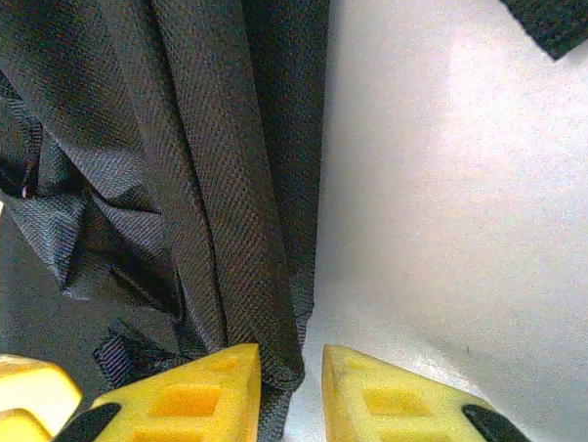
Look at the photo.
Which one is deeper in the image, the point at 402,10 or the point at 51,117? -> The point at 51,117.
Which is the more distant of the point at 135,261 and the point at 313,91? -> The point at 135,261.
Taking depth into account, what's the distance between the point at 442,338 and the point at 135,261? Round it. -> ~10 centimetres.
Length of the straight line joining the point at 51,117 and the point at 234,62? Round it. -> ~8 centimetres.
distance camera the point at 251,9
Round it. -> ~8 centimetres.
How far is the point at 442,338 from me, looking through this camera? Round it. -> ~9 centimetres.
